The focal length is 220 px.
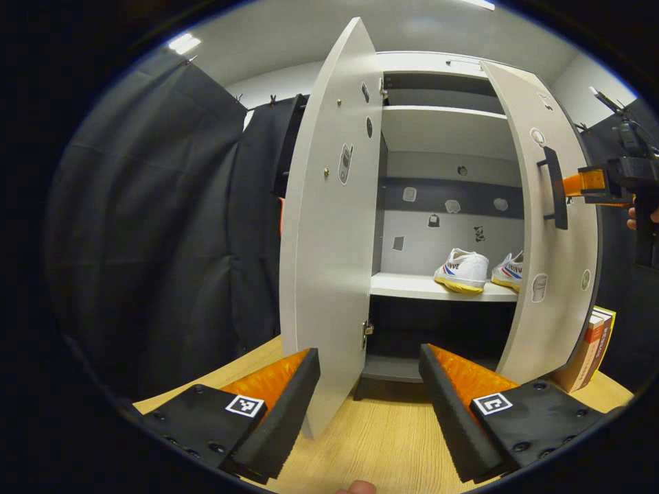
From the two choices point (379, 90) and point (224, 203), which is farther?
point (224, 203)

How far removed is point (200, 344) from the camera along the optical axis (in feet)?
2.531

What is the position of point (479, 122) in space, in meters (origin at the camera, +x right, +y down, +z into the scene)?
(0.364, -0.377, 0.380)

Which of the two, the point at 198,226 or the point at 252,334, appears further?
the point at 252,334

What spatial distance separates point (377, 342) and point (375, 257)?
0.270 meters

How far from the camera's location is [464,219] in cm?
59.6

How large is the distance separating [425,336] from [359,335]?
0.327 meters

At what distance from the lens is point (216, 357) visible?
83.1cm

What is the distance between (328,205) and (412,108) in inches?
17.89

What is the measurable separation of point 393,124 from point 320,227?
51.2 centimetres

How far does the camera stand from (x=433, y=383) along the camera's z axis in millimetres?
92

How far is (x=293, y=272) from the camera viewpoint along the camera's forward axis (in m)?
0.160

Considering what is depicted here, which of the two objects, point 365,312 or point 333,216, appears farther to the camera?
point 365,312

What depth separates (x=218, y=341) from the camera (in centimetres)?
86.0

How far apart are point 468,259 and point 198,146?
105.2cm

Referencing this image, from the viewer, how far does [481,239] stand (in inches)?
22.64

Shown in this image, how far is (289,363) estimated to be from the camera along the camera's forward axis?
0.399 feet

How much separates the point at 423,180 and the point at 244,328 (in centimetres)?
110.3

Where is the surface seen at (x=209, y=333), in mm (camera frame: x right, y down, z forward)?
(-565, 429, 817)

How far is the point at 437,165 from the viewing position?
62.1 cm

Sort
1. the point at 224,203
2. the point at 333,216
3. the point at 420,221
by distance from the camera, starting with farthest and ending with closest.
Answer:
the point at 224,203, the point at 420,221, the point at 333,216

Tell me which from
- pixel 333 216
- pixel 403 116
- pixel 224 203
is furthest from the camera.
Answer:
pixel 224 203

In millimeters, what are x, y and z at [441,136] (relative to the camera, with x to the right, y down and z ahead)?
(312, -378, 508)
